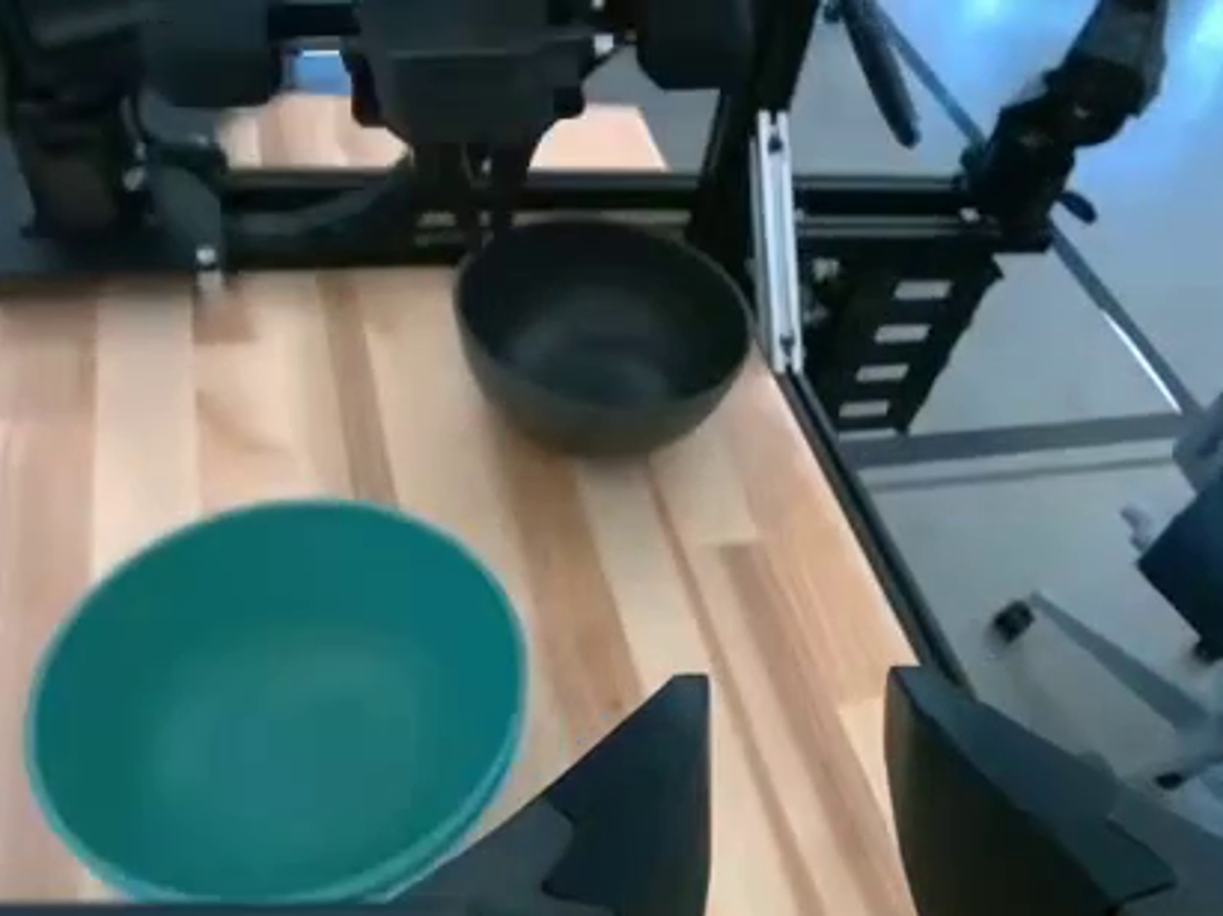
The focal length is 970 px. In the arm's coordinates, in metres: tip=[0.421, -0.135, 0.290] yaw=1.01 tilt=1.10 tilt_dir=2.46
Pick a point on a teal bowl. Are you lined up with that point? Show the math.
Teal bowl: at (275, 712)
Where the gripper would land if lowered vertically: below the image
Gap right in the image ≈ -0.123 m
Gap up in the image ≈ 0.143 m
Image right, in the arm's axes = (cos(yaw), sin(yaw)) = (cos(1.01), sin(1.01)) = (0.532, 0.847)
Image up, in the arm's axes = (-sin(yaw), cos(yaw)) = (-0.847, 0.532)
Move = gap right × image right + gap up × image up = -0.123 × (0.532, 0.847) + 0.143 × (-0.847, 0.532) = (-0.187, -0.028) m
Target = tip + move = (0.421, -0.135) + (-0.187, -0.028) = (0.234, -0.163) m
Length of the move = √((-0.187)² + (-0.028)²) = 0.189 m
Lined up (within 0.02 m)? 0.189 ≥ 0.02, so no
